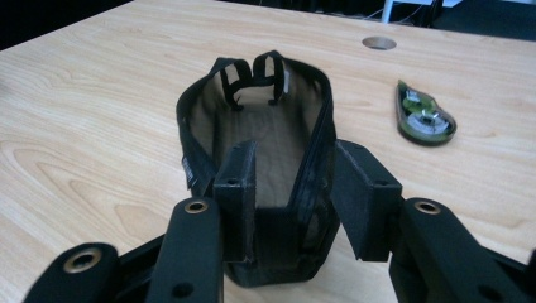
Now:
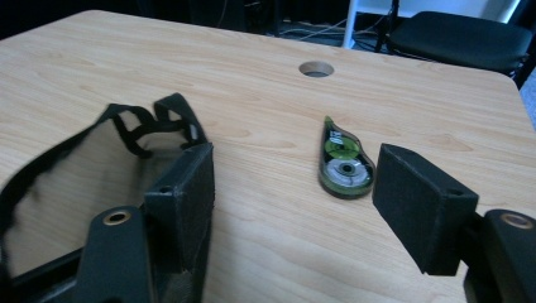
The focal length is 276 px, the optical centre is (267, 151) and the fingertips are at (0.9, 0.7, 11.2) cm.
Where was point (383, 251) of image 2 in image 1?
[468, 187]
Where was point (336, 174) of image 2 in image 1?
[419, 124]
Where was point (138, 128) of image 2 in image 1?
[236, 82]
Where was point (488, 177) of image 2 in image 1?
out of view
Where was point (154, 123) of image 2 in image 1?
[250, 78]
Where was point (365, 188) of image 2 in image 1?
[447, 136]
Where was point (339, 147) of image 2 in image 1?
[416, 104]
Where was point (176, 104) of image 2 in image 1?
[273, 59]
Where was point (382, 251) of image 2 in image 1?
[467, 187]
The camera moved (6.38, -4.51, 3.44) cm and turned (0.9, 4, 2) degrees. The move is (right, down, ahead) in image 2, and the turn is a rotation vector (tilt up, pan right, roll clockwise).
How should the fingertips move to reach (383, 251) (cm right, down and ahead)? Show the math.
Match in image 1: (468, 187)
Lens distortion: small
With the camera's turn undone = (468, 187) rotated by (-0.9, -4, -2) degrees = (441, 183)
Shift in y = 183 − 251 = -68 px
Pixels from centre = 183 − 151 = 32 px
Depth = (focal length × move down − pixels from centre × move ahead) / shift = (276 × (-4.51) − 32 × 3.44) / (-68) = (-1244.76 − 110.08) / (-68) = -1354.84 / (-68) = 19.9 cm
Right of the camera = (x − centre x) × depth / focal length = (383 − 267) × 19.9 / 276 = 8.4 cm
Down from the camera = (y − centre y) × depth / focal length = (251 − 151) × 19.9 / 276 = 7.2 cm
Offset = (right, down, depth) − fingertips = (8.4, 7.2, 19.9) − (0.9, 0.7, 11.2) = (7.5, 6.5, 8.7) cm
Between the fingers? no
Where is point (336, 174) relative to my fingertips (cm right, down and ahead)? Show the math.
Match in image 1: (419, 124)
Lens distortion: small
With the camera's turn undone = (419, 124) rotated by (-0.9, -4, -2) degrees = (394, 124)
Shift in x = 394 − 336 = 58 px
Pixels from centre = 394 − 267 = 127 px
Depth = (focal length × move right − pixels from centre × move ahead) / shift = (276 × 6.38 − 127 × 3.44) / 58 = (1760.88 − 436.88) / 58 = 1324 / 58 = 22.8 cm
Right of the camera = (x − centre x) × depth / focal length = (336 − 267) × 22.8 / 276 = 5.7 cm
Down from the camera = (y − centre y) × depth / focal length = (174 − 151) × 22.8 / 276 = 1.9 cm
Offset = (right, down, depth) − fingertips = (5.7, 1.9, 22.8) − (0.9, 0.7, 11.2) = (4.8, 1.2, 11.6) cm
Between the fingers? no
